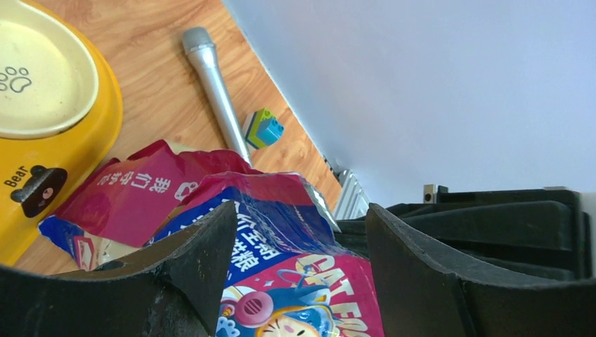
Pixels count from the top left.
- How far should I advance the hand so its fingertips are level with the cream paw-print bowl at <48, 70>, in cm? Round it. Return JSON.
- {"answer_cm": 19}
- What's the left-right separation from the fingertips to the cream paw-print bowl at <48, 70>, in cm? Round it. Return JSON. Use signs: + is right.
- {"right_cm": -26}
